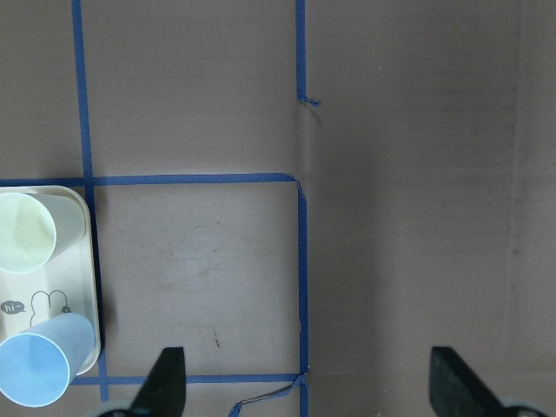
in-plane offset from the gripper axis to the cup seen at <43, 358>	left by 28.1 centimetres; down by 14.2 centimetres
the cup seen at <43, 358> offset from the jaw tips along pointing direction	27.6 centimetres
